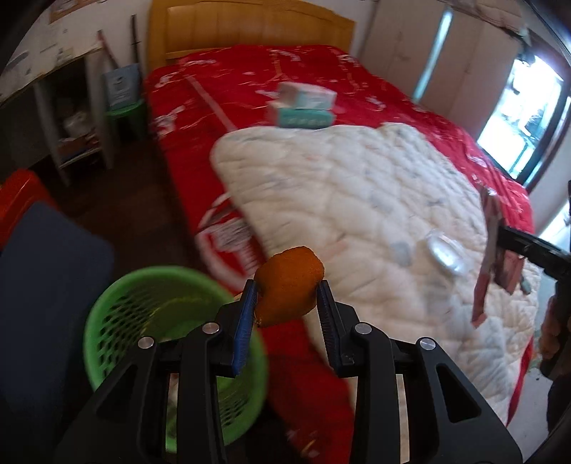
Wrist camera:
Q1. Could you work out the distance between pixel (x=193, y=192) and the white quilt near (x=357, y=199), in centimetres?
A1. Approx. 29.8 centimetres

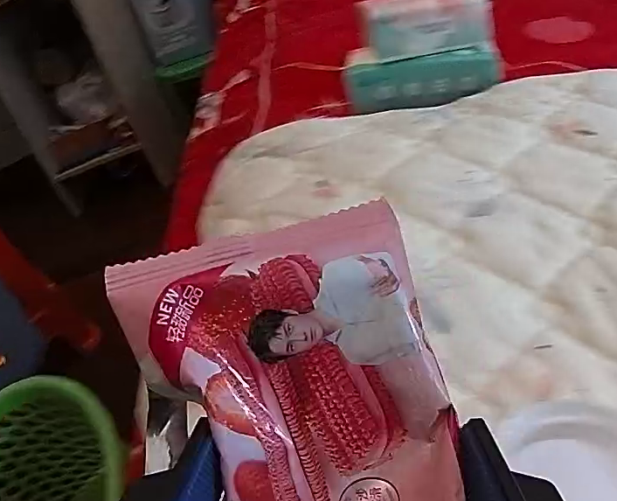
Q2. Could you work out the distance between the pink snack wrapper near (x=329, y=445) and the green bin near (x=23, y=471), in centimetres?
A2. Approx. 56.8 centimetres

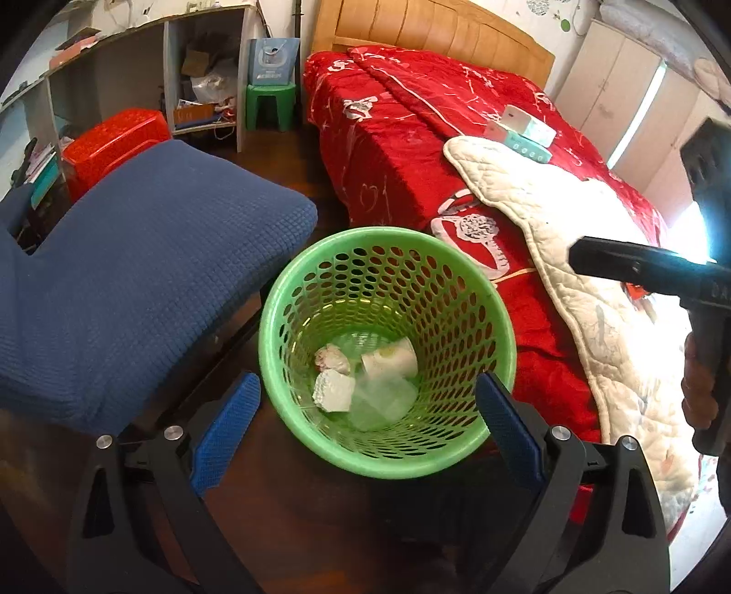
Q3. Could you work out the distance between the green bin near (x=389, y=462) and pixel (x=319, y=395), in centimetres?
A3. Approx. 20.8 centimetres

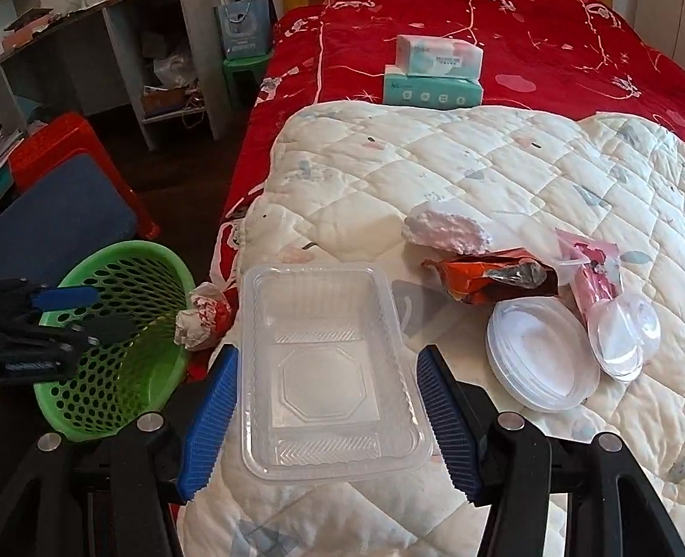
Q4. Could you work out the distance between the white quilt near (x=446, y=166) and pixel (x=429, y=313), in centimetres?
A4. Approx. 19.0 centimetres

